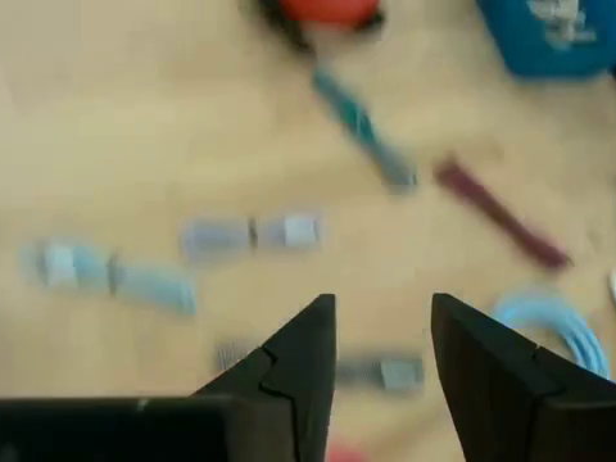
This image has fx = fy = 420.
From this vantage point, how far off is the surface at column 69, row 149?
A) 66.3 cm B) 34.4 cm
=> B
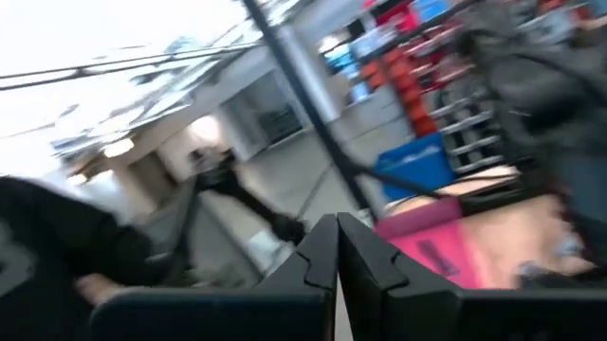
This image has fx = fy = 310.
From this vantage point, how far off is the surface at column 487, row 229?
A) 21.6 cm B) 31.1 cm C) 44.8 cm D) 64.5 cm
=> D
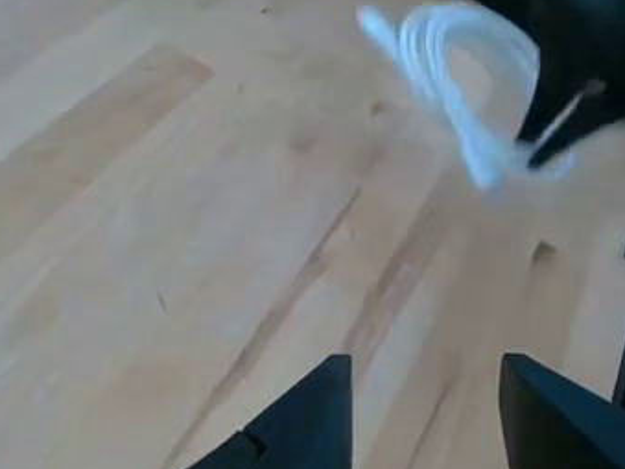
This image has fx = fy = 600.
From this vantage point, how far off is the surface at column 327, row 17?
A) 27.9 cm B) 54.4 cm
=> B
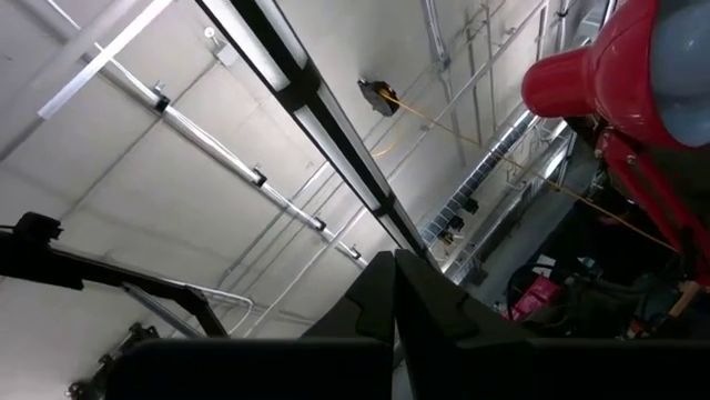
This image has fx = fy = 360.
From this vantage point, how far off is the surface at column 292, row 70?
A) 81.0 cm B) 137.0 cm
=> B
